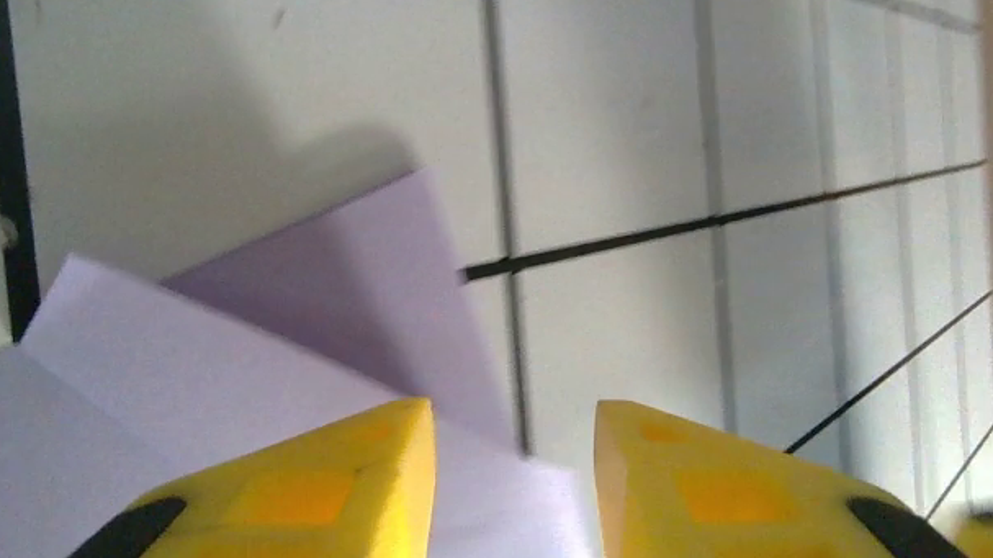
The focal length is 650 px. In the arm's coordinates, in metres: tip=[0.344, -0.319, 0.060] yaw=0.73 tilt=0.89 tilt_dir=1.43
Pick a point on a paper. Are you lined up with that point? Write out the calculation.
Paper: at (278, 347)
Where the gripper would land if lowered straight down: (335, 374)
Offset right in the image ≈ -0.012 m
Offset up in the image ≈ 0.006 m
Image right, in the arm's axes = (cos(yaw), sin(yaw)) = (cos(0.73), sin(0.73)) = (0.745, 0.667)
Image up, in the arm's axes = (-sin(yaw), cos(yaw)) = (-0.667, 0.745)
Move = offset right * image right + offset up * image up = -0.012 * (0.745, 0.667) + 0.006 * (-0.667, 0.745) = (-0.013, -0.004) m
Goal = tip + move = (0.344, -0.319) + (-0.013, -0.004) = (0.331, -0.323) m
Length of the move = sqrt((-0.013)^2 + (-0.004)^2) = 0.014 m
Lined up (within 0.02 m)? 0.014 < 0.02, so yes
